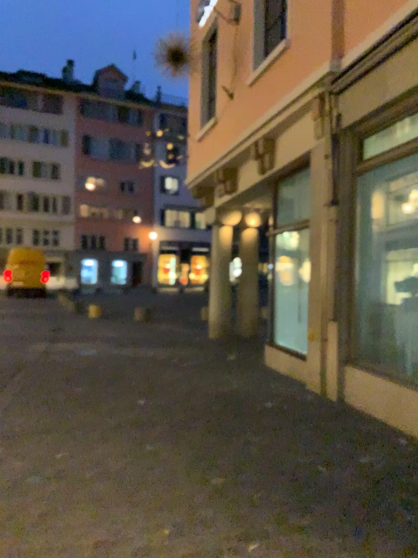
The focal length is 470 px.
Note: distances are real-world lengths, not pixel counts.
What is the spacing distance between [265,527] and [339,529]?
38cm

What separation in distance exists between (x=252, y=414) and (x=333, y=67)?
3.59 metres

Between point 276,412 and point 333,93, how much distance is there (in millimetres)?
3335

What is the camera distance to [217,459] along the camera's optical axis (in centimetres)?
338

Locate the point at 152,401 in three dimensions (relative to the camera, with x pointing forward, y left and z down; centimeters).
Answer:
(500, 59, 136)

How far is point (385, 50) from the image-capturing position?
4055mm

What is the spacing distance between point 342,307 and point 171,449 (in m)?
2.36

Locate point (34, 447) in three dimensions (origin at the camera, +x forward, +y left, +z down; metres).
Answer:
(3.66, 1.35, 1.35)

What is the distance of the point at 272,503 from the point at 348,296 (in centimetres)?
269

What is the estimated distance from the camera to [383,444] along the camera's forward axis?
363 centimetres

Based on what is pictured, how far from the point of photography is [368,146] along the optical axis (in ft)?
15.5

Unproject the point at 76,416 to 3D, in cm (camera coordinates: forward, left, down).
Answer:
(445, 124, 135)

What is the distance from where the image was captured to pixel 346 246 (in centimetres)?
494

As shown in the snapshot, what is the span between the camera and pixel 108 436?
3.89 m

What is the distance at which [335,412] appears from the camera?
4.57m

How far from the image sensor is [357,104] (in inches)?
180

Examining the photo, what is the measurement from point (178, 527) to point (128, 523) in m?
0.27

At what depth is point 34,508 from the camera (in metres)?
2.71
